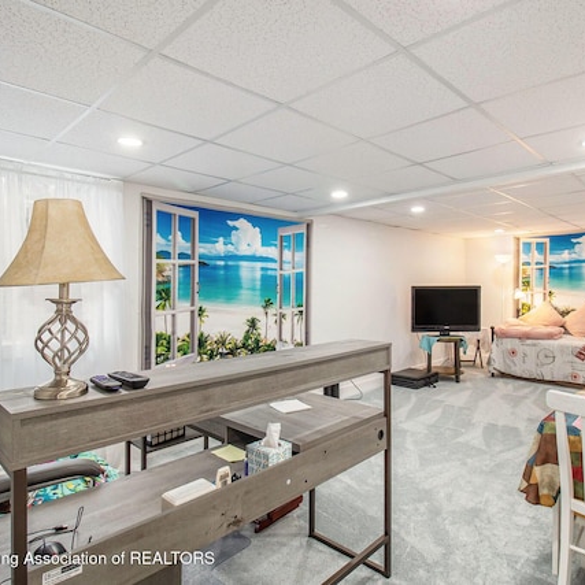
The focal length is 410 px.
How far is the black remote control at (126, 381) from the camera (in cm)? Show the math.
Opposite edges: (108, 376), (148, 383)
True size parallel to the image plane ≈ 12.4 cm
Apparent size = sqrt((148 - 108)^2 + (383 - 376)^2) = 41 px
Distance from the camera = focal length * true size / apparent size = 410 * 12.4 / 41 = 124.0 cm
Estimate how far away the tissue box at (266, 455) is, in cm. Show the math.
Opposite edges: (245, 464), (292, 444)
True size parallel to the image plane ≈ 20.8 cm
Apparent size = sqrt((292 - 245)^2 + (464 - 444)^2) = 51 px
Distance from the camera = focal length * true size / apparent size = 410 * 20.8 / 51 = 167.2 cm
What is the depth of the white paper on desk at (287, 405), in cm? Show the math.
Opposite edges: (269, 405), (311, 407)
True size parallel to the image plane ≈ 23.4 cm
Apparent size = sqrt((311 - 269)^2 + (407 - 405)^2) = 42 px
Distance from the camera = focal length * true size / apparent size = 410 * 23.4 / 42 = 228.4 cm
